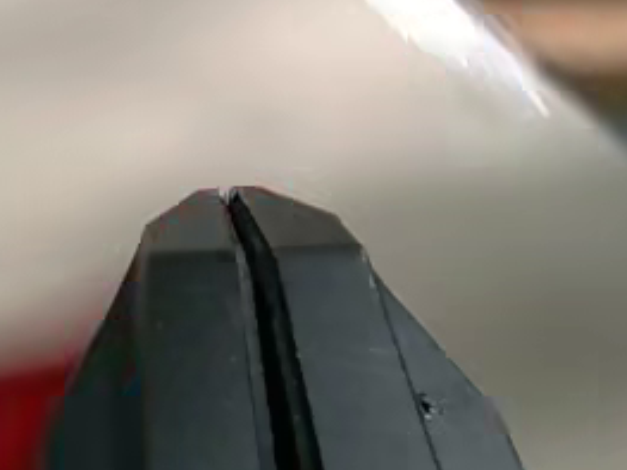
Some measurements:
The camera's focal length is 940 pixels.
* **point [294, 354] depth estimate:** 6.9 cm.
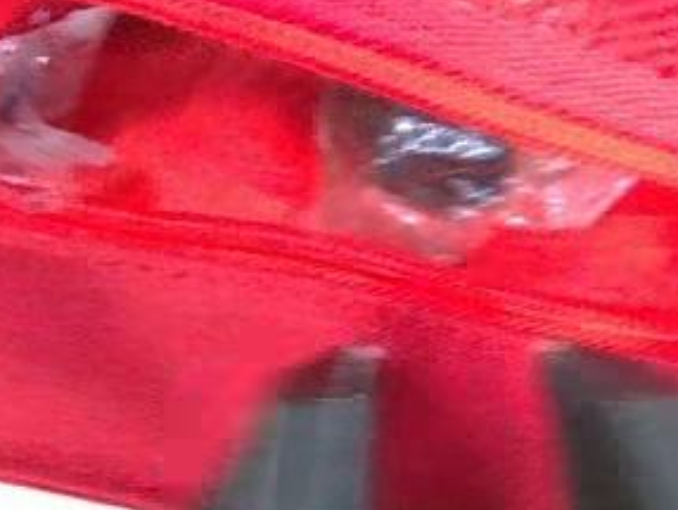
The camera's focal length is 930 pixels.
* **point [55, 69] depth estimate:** 13.2 cm.
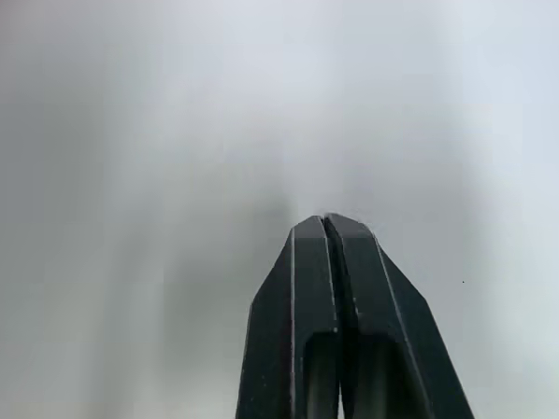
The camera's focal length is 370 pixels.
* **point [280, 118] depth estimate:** 11.5 cm.
